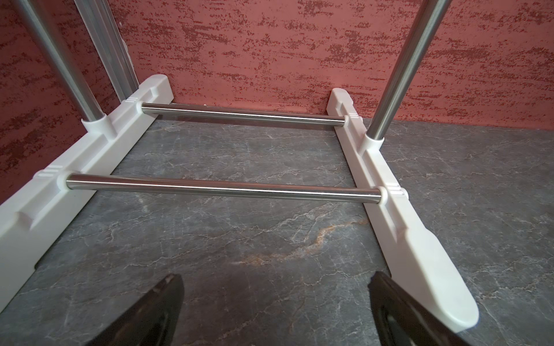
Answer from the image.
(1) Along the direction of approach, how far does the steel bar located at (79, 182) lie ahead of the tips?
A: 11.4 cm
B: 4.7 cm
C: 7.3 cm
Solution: A
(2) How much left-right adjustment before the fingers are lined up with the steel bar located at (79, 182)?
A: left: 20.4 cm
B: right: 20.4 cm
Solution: A
